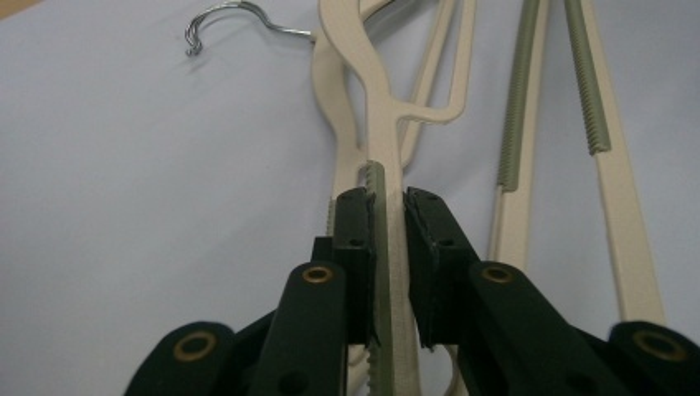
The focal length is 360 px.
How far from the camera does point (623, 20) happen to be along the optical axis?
21.7cm

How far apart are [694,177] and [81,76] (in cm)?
33.1

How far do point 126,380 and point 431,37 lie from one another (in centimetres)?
22.9

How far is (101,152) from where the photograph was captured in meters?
0.187

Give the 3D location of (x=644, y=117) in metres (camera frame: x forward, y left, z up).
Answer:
(0.184, -0.153, 0.042)

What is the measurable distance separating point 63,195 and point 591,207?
0.253 m

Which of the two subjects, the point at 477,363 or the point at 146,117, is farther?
the point at 146,117

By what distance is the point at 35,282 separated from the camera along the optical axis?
0.157m

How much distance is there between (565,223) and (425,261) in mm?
116

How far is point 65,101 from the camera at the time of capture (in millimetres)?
203

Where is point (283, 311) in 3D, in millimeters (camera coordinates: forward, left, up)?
(61, 11, -19)

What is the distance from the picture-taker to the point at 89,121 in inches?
7.73

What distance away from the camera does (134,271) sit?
0.518ft

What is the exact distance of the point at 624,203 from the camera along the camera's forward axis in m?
0.093

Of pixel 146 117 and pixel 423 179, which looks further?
pixel 146 117

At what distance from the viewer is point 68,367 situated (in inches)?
5.56

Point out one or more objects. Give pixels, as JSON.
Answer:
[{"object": "hangers", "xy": [388, 106]}]

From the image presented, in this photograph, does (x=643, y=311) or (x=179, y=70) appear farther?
(x=179, y=70)
